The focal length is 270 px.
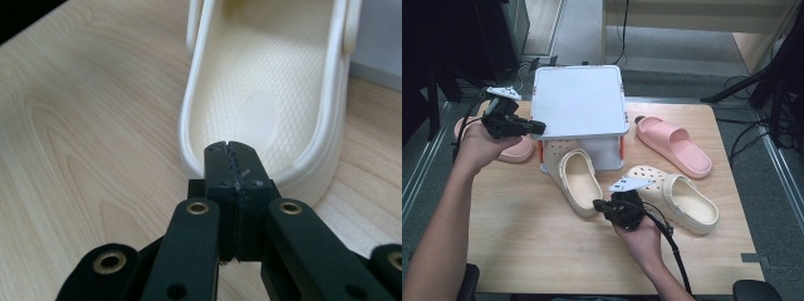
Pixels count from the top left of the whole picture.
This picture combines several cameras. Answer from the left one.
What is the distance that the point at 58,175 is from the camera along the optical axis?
216 mm

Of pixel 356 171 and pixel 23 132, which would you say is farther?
pixel 23 132

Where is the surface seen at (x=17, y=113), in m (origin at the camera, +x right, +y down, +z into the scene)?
(-0.185, -0.037, 0.276)

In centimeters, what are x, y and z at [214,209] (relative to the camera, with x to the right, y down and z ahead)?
(0.4, 1.6, 7.2)

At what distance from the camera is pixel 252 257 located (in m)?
0.079

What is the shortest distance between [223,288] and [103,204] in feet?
0.324

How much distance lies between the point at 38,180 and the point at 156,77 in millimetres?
130

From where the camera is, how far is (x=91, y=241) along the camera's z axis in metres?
0.178

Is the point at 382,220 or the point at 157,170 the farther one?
the point at 157,170

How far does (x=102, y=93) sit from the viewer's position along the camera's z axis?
10.08 inches

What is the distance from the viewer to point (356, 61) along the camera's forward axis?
0.604 feet

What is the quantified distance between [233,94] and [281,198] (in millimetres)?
110

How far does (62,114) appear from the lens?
0.838 feet

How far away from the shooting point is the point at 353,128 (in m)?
0.169

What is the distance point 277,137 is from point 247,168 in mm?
77

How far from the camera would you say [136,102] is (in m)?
0.237

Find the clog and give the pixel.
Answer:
(265,80)

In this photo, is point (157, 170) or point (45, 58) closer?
point (157, 170)
